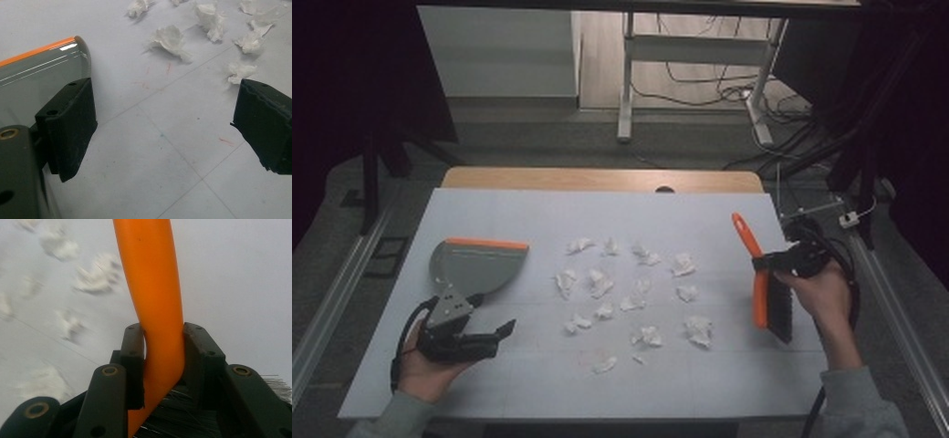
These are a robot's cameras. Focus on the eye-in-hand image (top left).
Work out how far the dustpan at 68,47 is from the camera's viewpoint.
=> 24.5 centimeters
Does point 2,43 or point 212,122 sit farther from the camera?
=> point 2,43
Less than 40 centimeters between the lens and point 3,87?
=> yep
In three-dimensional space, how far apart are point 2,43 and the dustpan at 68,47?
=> 9.2 centimeters
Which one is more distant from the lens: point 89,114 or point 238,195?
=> point 238,195
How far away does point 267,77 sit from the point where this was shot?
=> 21.5 centimeters
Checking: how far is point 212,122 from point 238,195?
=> 6.5 centimeters
